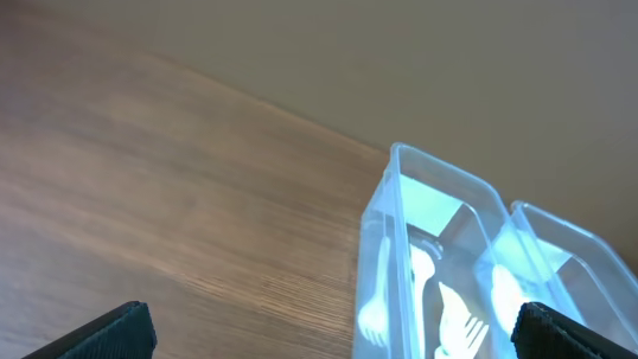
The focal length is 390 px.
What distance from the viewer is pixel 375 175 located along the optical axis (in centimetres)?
55.6

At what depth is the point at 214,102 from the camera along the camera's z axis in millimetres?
539

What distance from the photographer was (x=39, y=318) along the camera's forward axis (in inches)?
9.17

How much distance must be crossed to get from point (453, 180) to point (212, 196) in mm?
260

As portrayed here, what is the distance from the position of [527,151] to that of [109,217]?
60.2 centimetres

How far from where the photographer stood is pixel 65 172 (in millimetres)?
332

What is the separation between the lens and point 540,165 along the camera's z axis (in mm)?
632

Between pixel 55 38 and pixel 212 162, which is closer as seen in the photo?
pixel 212 162

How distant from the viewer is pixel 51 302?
243 mm

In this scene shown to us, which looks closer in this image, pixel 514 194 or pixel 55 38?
pixel 55 38

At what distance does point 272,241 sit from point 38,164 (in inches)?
8.05

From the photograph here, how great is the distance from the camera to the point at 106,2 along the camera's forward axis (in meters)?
0.55

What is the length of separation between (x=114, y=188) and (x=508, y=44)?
1.720ft

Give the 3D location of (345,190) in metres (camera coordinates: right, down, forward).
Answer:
(0.035, 0.014, 0.491)

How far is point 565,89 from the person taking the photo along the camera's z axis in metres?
0.56

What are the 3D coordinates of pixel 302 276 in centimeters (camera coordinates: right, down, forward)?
(-1.4, 8.6, 34.3)

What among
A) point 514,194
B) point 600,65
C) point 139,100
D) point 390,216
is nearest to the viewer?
point 390,216

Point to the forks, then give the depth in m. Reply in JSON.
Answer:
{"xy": [461, 331], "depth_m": 0.357}
